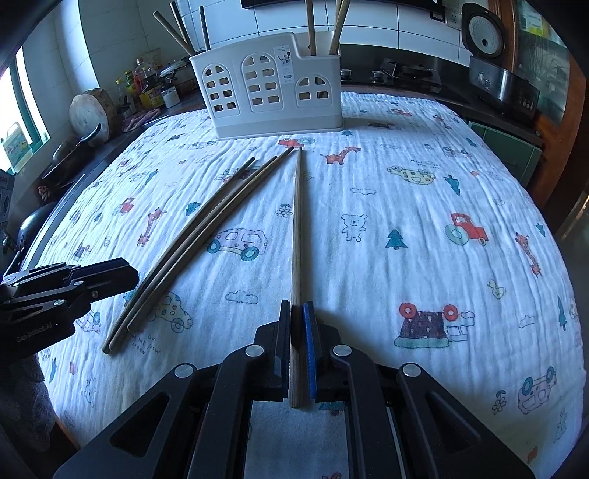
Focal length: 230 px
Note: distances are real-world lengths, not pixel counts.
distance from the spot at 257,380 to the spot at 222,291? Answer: 9 cm
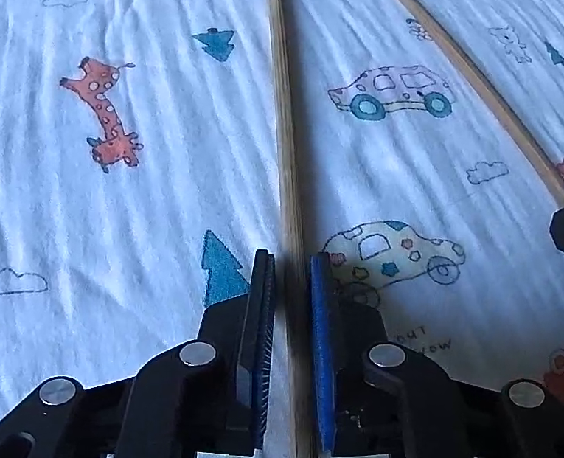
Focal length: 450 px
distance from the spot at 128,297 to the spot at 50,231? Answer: 3 cm
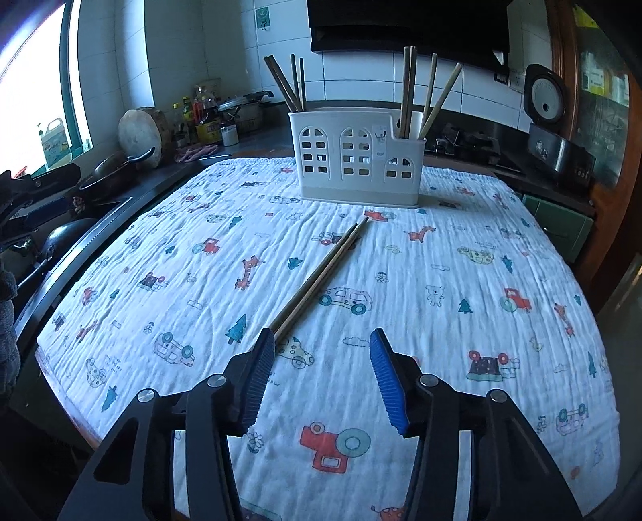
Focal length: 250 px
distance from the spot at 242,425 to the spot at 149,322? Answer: 23 cm
